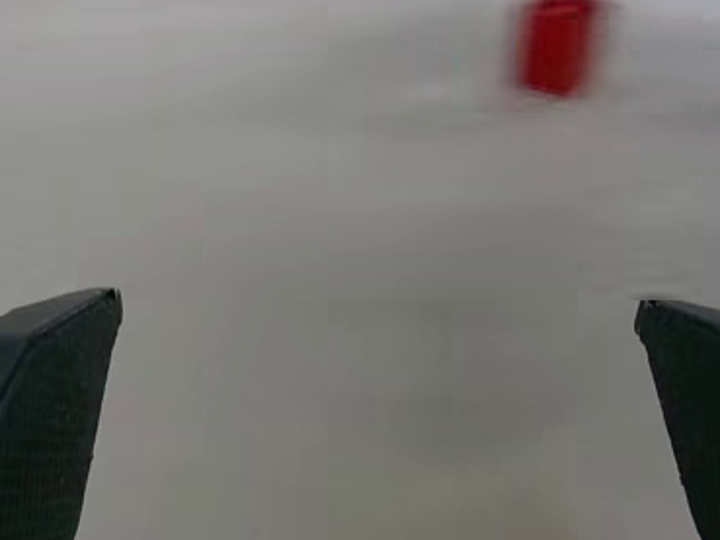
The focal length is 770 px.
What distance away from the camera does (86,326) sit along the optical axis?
88 millimetres

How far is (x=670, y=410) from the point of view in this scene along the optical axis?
9.7 centimetres

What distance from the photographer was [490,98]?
352mm

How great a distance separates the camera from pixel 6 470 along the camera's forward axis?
65 millimetres

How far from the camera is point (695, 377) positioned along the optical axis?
8.9 centimetres

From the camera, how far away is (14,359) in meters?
0.07

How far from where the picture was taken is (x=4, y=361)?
0.07 m

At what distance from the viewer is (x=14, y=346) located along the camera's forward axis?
0.235 feet
